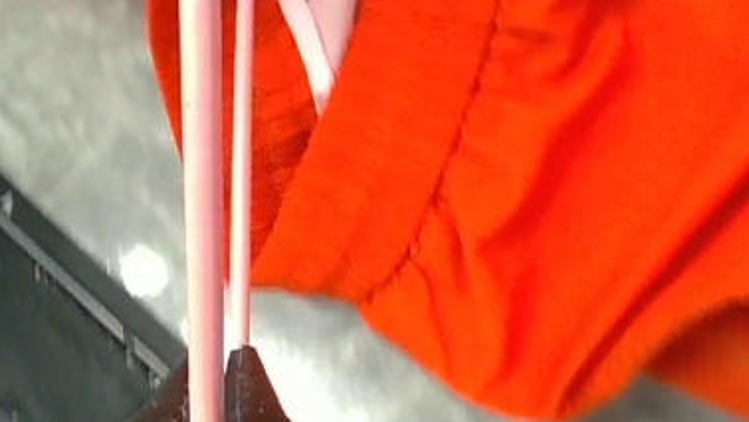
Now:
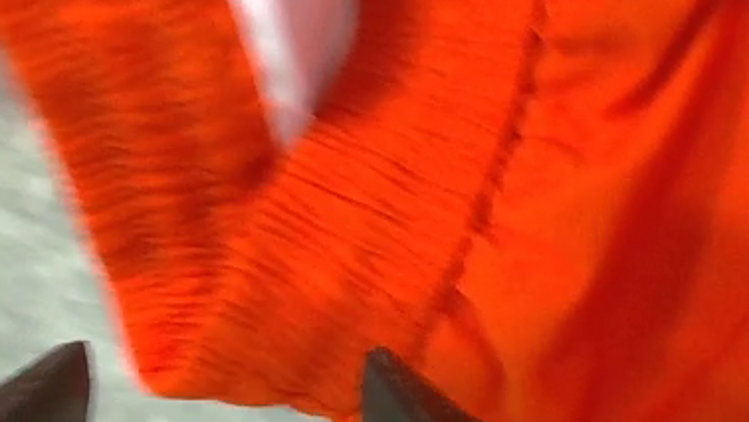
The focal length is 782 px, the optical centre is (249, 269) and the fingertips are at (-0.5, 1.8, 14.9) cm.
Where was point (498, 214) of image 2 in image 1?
[466, 141]
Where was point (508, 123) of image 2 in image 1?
[474, 82]
